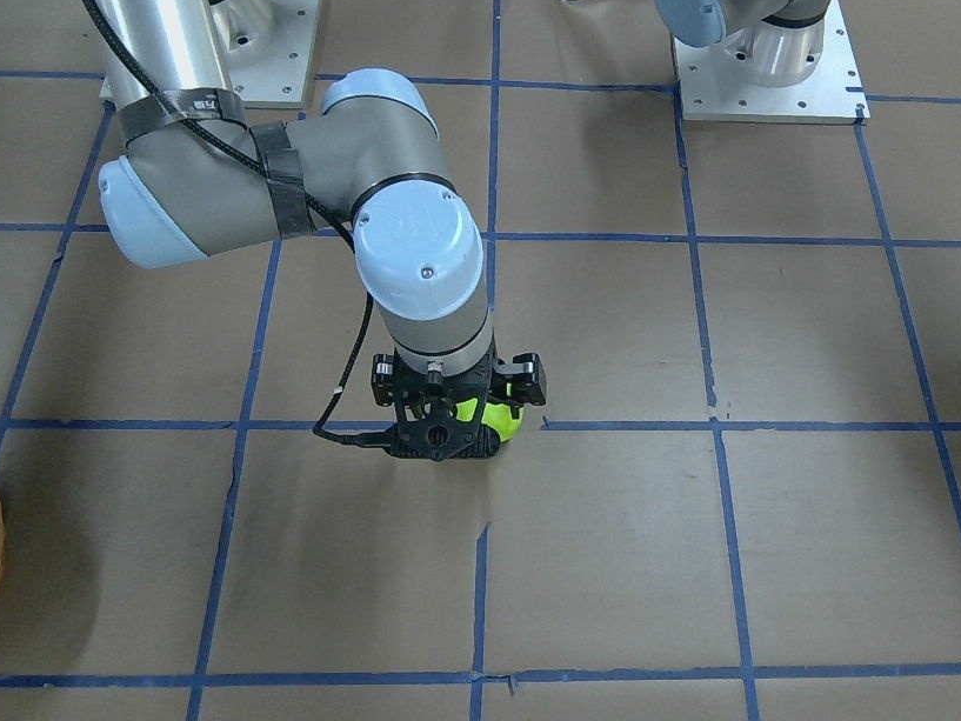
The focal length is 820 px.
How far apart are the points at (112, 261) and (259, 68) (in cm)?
31.7
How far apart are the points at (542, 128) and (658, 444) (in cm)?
44.1
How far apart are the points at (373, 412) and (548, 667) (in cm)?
30.5
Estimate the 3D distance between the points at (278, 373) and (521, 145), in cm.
40.9
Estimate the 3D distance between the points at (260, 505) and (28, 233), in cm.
44.5
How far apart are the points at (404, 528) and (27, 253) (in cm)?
55.1
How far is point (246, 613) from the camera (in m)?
0.749
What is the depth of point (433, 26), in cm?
114.5
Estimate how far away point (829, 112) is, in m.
1.087
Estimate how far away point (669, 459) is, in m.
0.845
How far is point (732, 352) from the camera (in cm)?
90.9
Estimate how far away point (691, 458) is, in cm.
84.5
